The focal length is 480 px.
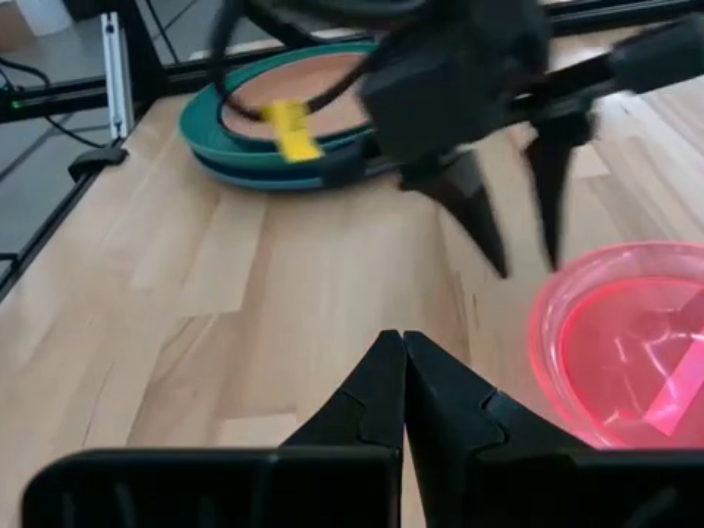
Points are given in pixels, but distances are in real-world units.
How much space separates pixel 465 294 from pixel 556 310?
5.2 cm

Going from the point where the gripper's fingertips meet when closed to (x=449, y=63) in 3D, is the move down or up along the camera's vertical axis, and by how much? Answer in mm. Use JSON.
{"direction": "up", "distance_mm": 87}

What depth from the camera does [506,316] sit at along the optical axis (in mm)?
269

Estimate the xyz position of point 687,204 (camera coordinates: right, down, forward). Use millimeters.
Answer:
(227, -40, 314)

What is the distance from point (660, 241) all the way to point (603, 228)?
0.034 meters

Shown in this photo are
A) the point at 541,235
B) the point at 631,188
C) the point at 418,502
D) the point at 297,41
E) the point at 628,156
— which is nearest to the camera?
the point at 418,502

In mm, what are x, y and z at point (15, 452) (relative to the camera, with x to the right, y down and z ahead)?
(-178, 100, 254)

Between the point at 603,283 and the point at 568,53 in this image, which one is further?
the point at 568,53

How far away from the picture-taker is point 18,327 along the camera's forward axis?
33.0cm

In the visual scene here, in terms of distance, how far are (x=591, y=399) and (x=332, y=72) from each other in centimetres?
40.0

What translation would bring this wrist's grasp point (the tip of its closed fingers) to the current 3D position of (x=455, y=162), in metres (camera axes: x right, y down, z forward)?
(0.038, -0.070, 0.126)

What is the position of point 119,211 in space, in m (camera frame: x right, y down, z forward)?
(-0.206, -0.046, 0.426)

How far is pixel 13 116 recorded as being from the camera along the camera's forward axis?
2.170 ft

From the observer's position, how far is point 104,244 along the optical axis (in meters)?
0.391

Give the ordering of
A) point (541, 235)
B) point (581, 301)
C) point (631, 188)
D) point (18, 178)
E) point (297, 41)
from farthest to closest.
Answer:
point (18, 178) → point (297, 41) → point (631, 188) → point (581, 301) → point (541, 235)

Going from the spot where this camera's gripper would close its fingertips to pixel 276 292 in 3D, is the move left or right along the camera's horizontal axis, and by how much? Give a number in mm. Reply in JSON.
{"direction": "left", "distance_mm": 63}

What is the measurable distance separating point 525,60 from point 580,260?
163 millimetres

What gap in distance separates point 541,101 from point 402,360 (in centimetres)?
16.8

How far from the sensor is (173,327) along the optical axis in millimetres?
306

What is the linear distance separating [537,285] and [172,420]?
0.221 meters

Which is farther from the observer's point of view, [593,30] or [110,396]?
[593,30]

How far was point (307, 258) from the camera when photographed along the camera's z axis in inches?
13.24

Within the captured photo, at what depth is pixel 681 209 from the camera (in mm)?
312

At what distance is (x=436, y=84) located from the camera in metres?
0.165

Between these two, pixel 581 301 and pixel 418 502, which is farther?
pixel 581 301

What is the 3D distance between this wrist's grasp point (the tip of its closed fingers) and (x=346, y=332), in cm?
17.4

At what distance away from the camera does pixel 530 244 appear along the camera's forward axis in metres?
0.311
